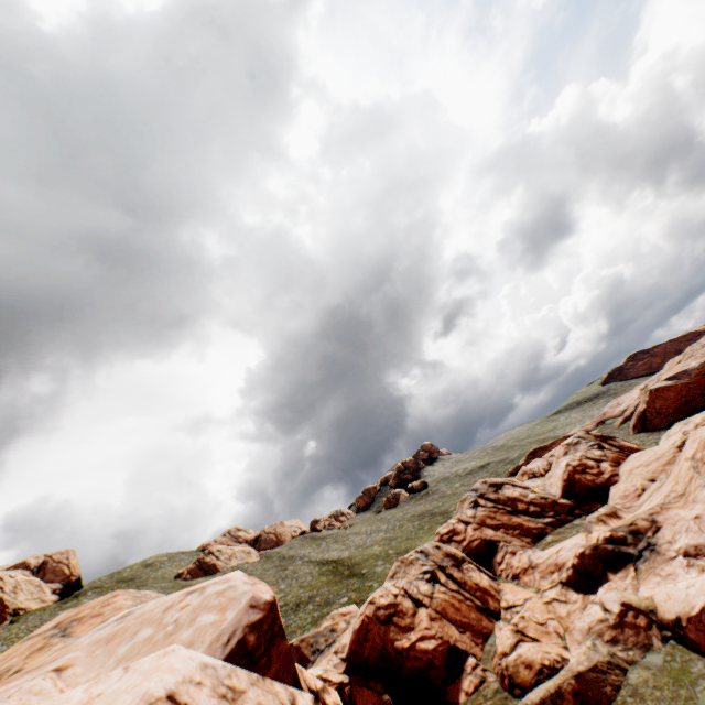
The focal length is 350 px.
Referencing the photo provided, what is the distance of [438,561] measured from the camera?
3441cm

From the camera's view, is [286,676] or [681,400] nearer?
[286,676]

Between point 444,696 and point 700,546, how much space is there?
1912 centimetres

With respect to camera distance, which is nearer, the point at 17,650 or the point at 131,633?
the point at 131,633

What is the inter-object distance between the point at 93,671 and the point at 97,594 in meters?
85.6

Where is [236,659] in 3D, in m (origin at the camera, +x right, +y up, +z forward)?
(-3.53, -9.31, 10.70)

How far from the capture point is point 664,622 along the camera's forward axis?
20016 millimetres

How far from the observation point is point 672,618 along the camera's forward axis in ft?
64.4

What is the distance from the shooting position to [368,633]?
2647 cm

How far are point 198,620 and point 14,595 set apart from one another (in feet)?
303

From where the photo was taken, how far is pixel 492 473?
2933 inches

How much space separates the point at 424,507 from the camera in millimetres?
73688

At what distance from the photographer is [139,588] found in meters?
73.8

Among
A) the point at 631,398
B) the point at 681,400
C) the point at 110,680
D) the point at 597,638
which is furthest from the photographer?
the point at 631,398

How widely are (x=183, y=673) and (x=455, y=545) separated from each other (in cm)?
4073

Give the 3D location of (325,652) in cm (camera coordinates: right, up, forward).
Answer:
(-242, -2688, 3156)

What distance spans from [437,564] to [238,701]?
96.1ft

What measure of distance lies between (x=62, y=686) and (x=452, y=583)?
93.0 ft

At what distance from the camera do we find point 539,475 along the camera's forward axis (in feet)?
182

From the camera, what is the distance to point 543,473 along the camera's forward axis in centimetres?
5541

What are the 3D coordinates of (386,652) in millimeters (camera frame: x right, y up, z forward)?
(2450, -21888, 25703)

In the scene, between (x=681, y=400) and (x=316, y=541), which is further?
(x=316, y=541)

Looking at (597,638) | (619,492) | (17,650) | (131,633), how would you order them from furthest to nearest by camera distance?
(619,492)
(597,638)
(17,650)
(131,633)
